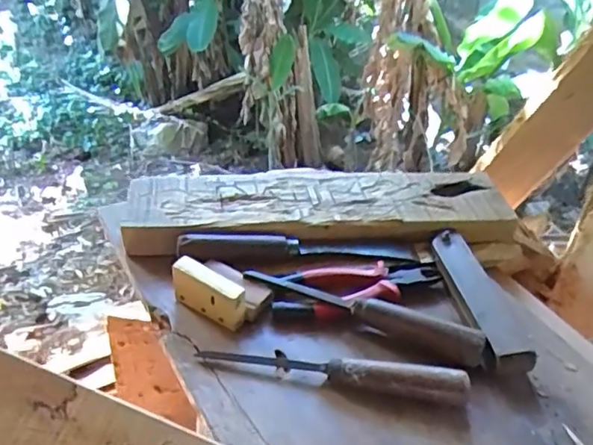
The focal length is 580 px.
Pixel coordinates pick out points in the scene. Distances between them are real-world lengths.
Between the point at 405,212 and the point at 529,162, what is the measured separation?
43.0 centimetres

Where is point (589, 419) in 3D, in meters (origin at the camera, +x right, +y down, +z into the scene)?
(0.255, 0.171, 0.507)

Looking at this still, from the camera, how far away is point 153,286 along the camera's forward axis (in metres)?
0.613

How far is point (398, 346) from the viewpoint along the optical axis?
563 millimetres

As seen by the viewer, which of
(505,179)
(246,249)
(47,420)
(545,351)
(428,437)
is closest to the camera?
(47,420)

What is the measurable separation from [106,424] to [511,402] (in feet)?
1.240

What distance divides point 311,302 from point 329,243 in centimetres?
9.7

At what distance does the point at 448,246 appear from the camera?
0.664m

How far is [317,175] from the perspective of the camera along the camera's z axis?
0.751 metres

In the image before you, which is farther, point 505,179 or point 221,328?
point 505,179

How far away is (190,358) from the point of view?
1.764 ft

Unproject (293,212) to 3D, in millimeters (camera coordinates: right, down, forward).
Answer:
(-4, -12, 678)

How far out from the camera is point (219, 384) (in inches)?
20.67

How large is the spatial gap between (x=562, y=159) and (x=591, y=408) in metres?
0.610

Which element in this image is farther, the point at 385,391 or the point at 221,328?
the point at 221,328

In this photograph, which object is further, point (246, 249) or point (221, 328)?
point (246, 249)

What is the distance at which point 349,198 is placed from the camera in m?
0.711

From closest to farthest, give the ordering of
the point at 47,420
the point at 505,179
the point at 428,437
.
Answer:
the point at 47,420 < the point at 428,437 < the point at 505,179

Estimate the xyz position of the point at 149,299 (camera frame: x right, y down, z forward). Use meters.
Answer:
(-0.150, 0.079, 0.596)

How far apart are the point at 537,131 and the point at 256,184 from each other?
499mm

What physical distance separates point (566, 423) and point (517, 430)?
4.9 centimetres

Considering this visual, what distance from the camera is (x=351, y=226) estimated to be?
0.668 m

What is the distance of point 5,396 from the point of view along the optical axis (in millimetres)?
254
